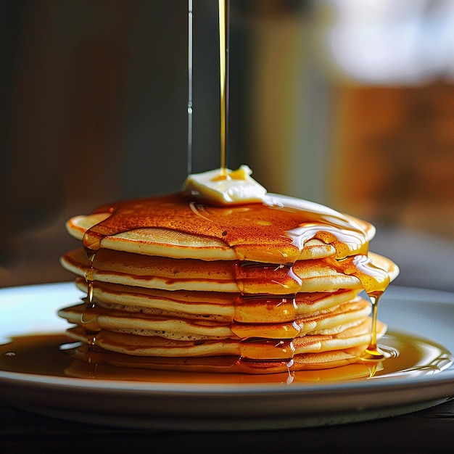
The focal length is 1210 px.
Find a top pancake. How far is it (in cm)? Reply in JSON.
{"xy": [223, 230], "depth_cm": 43.8}
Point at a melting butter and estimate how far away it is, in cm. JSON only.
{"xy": [225, 186], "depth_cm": 47.1}
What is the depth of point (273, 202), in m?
0.47
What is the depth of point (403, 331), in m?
0.51
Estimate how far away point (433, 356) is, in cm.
46.4
